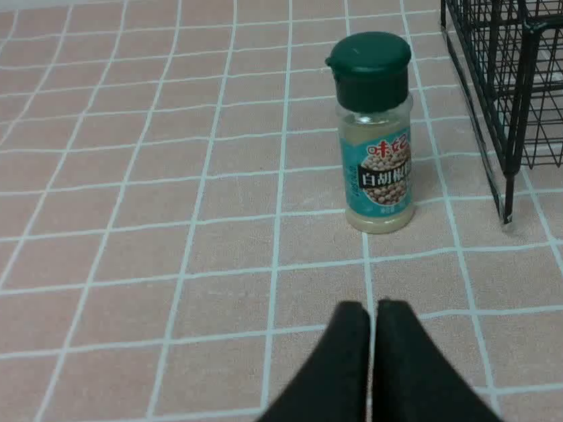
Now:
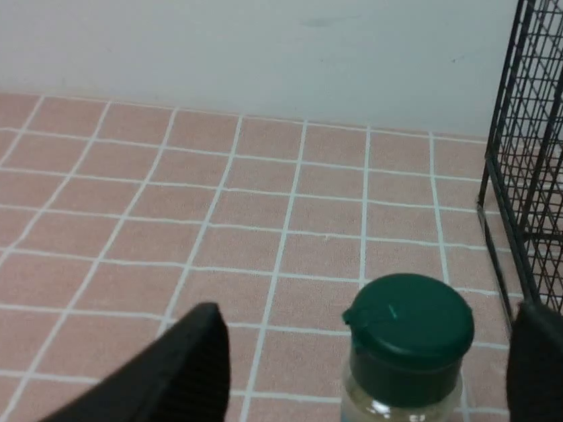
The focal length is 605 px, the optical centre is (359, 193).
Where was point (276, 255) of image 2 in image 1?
[284, 88]
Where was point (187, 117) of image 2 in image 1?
[191, 0]
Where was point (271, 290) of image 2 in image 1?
[285, 111]
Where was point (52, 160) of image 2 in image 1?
[94, 52]
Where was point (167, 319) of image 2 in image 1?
[213, 138]
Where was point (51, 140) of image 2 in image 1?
[88, 38]
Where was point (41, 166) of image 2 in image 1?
[87, 57]
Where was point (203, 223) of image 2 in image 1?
[224, 76]
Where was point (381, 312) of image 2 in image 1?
[349, 52]
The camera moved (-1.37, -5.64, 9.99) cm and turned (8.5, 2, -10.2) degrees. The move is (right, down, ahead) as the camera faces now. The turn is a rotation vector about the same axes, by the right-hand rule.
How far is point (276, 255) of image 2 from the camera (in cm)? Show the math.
In image 1: (284, 88)
Lens distortion: small
Without the rotation = (284, 88) rotated by (-8.5, -2, 10.2) degrees = (276, 165)
Parallax in y = 165 − 255 = -90 px
Pixels from centre = 165 − 193 = -28 px
Depth = (focal length × move down − pixels from centre × move ahead) ÷ parallax = (605 × (-5.64) − (-28) × 9.99) ÷ (-90) = (-3412.2 − (-279.72)) ÷ (-90) = -3132.48 ÷ (-90) = 34.8 cm
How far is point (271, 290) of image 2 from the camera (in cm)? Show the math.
In image 1: (285, 111)
Lens distortion: small
Without the rotation = (285, 111) rotated by (-8.5, -2, 10.2) degrees = (272, 187)
Parallax in y = 187 − 290 = -103 px
Pixels from centre = 187 − 193 = -6 px
Depth = (focal length × move down − pixels from centre × move ahead) ÷ parallax = (605 × (-5.64) − (-6) × 9.99) ÷ (-103) = (-3412.2 − (-59.94)) ÷ (-103) = -3352.26 ÷ (-103) = 32.5 cm
